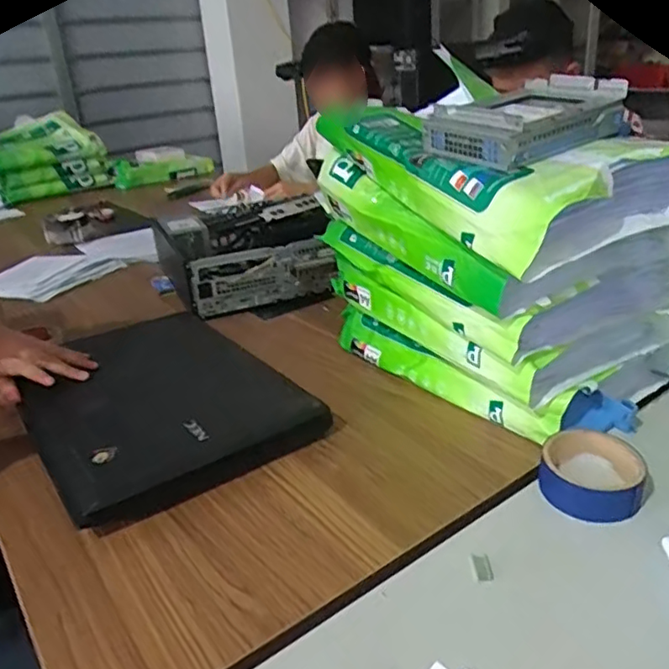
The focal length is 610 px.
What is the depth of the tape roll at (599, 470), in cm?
53.1
